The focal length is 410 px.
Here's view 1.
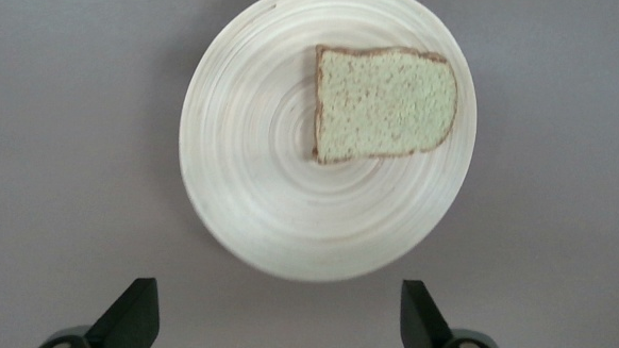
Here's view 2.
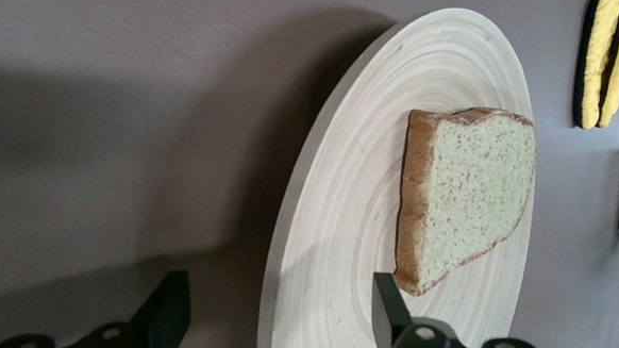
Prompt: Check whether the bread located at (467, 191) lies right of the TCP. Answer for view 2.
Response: Yes.

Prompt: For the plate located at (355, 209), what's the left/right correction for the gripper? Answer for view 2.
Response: That's 3.7cm right.

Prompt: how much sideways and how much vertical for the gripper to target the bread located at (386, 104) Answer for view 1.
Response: 9.0cm right and 8.3cm up, then it's aligned.

